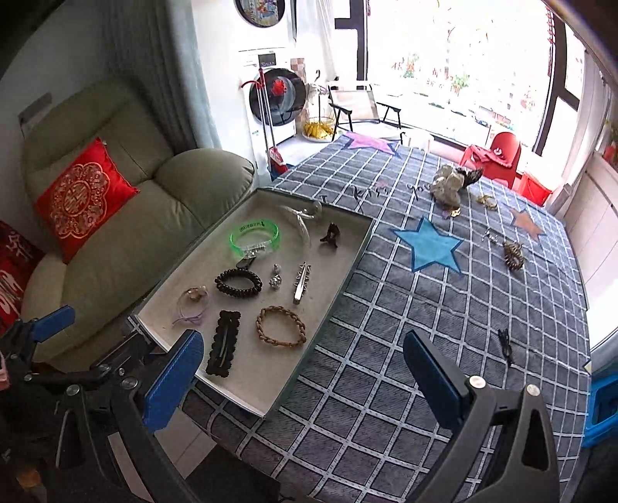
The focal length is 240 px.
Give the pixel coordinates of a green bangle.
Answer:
(253, 234)

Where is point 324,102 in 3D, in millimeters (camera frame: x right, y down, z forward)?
(202, -1466, 1794)

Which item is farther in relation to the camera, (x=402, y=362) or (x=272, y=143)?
(x=272, y=143)

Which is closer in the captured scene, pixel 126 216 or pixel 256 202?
pixel 256 202

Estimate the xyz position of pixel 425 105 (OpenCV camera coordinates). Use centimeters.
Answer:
(113.4, -145.4, 160.4)

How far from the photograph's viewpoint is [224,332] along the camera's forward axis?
0.850 ft

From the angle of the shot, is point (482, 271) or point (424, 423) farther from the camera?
point (482, 271)

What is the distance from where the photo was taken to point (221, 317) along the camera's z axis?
0.270 m

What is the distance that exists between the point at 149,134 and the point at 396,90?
2037 millimetres

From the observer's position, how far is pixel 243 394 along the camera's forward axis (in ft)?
0.717

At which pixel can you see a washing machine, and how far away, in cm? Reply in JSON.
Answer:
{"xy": [276, 100], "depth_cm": 152.2}

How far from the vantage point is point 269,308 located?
0.276 m

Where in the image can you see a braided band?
(280, 326)

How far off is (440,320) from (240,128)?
1.274 metres

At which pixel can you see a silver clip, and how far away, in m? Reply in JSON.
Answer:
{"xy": [301, 283], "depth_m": 0.293}

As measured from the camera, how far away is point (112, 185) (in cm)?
64.4

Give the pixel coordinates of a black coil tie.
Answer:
(238, 283)

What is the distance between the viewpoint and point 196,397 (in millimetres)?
214

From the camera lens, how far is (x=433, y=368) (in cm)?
7.5

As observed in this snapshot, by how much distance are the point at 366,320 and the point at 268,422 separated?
160mm

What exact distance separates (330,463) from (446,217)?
1.401 ft

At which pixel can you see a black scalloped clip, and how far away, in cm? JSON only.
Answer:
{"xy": [224, 342], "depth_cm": 25.2}

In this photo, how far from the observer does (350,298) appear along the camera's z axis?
29.0cm
